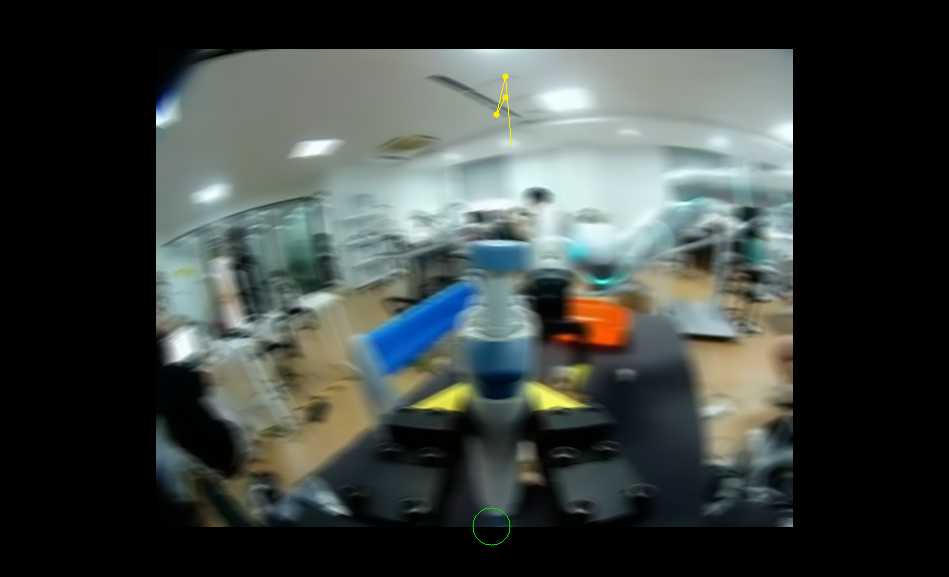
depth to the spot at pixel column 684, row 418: 1 foot
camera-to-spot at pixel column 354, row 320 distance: 10 feet
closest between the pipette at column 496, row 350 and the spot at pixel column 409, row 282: the pipette at column 496, row 350
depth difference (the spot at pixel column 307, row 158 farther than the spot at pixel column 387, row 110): 2 feet
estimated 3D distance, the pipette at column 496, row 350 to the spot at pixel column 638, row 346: 2 feet
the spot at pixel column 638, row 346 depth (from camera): 2 feet
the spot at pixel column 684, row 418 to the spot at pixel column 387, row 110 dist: 12 feet
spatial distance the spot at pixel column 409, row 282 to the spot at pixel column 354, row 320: 5 feet
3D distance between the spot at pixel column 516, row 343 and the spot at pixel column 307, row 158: 15 feet
